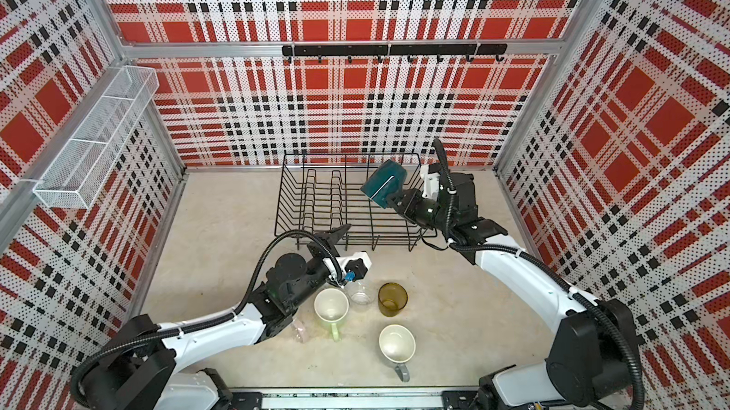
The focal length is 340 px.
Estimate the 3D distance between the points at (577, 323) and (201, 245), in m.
0.929
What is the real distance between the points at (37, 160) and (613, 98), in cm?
124.7
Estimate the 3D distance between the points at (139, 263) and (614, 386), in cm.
111.6
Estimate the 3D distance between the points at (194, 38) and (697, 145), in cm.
111.2
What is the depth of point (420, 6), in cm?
84.7
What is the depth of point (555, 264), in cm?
98.7
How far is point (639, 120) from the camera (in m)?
0.719
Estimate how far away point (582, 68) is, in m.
0.881
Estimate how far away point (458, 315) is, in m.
0.892
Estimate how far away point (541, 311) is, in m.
0.491
